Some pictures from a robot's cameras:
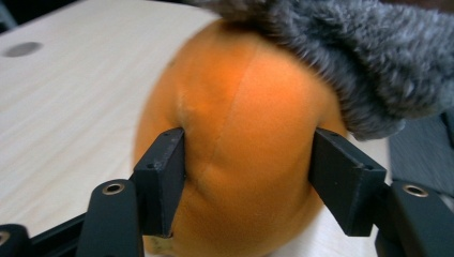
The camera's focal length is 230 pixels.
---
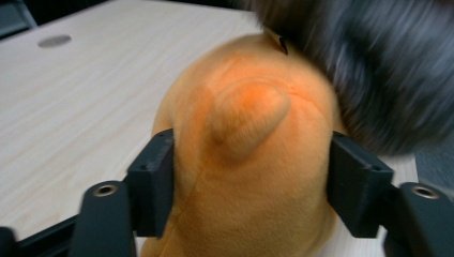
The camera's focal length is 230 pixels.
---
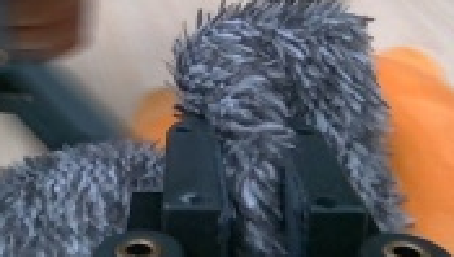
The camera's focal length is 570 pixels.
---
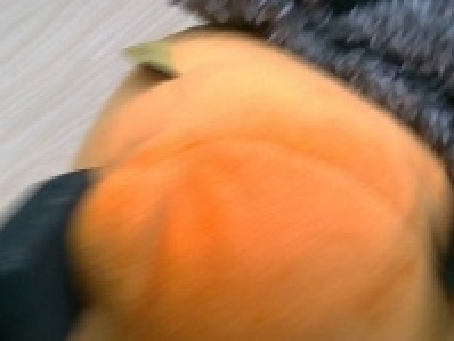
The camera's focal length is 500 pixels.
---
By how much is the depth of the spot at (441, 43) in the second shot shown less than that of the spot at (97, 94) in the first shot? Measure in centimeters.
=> 18.8 cm
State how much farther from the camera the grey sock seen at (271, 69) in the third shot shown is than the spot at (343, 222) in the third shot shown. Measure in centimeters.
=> 3.7 cm
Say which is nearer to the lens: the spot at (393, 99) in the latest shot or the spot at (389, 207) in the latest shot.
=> The spot at (389, 207) in the latest shot
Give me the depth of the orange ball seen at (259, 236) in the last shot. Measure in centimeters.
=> 7.4 cm
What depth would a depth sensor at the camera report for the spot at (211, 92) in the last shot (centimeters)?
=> 9.1 cm
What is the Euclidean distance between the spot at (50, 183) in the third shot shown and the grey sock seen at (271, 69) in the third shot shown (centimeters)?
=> 4.7 cm
